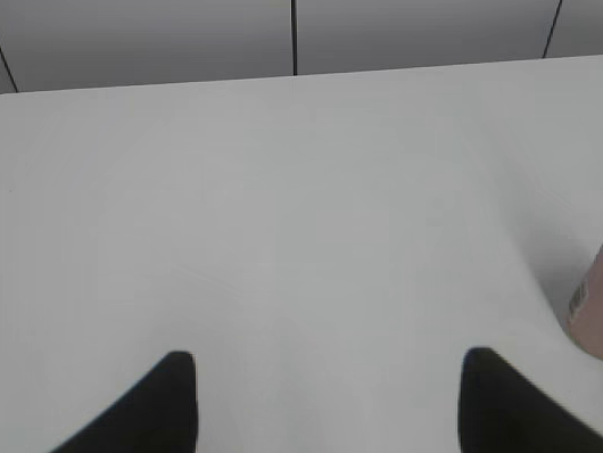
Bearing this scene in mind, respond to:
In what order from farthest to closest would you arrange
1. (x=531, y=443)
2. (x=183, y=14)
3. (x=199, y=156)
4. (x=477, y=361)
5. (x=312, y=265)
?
(x=183, y=14) > (x=199, y=156) > (x=312, y=265) > (x=477, y=361) > (x=531, y=443)

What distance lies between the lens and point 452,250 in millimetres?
491

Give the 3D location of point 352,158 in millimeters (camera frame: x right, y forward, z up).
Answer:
(53, 587, 71)

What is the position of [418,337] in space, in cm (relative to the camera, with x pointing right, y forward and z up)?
(9.0, 42.8, -8.5)

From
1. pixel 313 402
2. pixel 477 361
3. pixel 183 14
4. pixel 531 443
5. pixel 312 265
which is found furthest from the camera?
pixel 183 14

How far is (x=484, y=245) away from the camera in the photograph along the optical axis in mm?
496

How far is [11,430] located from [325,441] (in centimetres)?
20.8

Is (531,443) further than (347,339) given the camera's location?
No

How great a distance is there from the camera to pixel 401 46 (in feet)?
2.528

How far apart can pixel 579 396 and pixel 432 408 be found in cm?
10.5

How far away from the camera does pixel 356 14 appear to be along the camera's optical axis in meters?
0.735

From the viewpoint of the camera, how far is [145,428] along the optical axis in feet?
0.291

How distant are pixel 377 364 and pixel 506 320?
0.112 m

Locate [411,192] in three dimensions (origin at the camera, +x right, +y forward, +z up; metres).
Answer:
(0.108, 0.547, 0.033)

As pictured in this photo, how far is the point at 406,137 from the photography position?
2.016ft

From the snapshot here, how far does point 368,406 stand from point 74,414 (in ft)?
0.656

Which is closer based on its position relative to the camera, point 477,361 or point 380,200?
point 477,361

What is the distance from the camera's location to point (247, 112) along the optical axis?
25.63 inches

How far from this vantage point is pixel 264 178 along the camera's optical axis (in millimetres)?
566

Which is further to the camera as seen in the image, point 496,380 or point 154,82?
point 154,82

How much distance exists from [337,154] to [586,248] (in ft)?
0.837

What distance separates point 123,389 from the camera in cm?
40.0

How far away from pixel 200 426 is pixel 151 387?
0.993 feet
